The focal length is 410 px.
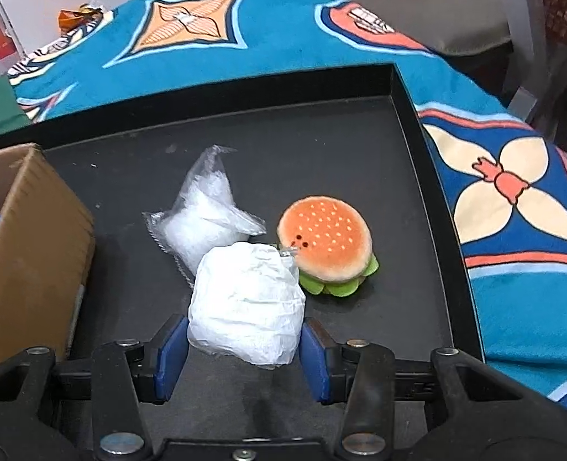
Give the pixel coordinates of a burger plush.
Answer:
(327, 245)

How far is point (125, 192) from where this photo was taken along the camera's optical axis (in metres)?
0.30

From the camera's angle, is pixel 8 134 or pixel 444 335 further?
pixel 8 134

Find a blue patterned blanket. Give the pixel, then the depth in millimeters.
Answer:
(554, 215), 249 millimeters

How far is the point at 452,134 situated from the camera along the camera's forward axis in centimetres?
29.7

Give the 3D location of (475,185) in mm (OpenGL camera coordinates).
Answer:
(137, 31, -269)

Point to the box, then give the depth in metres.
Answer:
[23,248], 0.184 metres

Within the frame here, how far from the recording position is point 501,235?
0.819ft

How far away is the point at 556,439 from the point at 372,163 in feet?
0.82

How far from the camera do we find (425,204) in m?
0.26

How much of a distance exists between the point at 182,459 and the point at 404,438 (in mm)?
152

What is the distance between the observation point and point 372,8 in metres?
0.51

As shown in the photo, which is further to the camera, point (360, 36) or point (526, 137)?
point (360, 36)

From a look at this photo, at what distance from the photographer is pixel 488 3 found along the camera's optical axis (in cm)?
51.2

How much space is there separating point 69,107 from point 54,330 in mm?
311

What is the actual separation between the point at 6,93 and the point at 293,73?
1.415ft

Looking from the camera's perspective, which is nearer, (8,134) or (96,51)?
(8,134)

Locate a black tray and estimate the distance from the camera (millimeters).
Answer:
(428,171), 255 millimeters

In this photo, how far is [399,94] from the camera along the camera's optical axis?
301 mm

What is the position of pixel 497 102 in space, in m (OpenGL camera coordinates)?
(0.191, 0.111, -0.317)

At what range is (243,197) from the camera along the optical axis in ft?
0.93
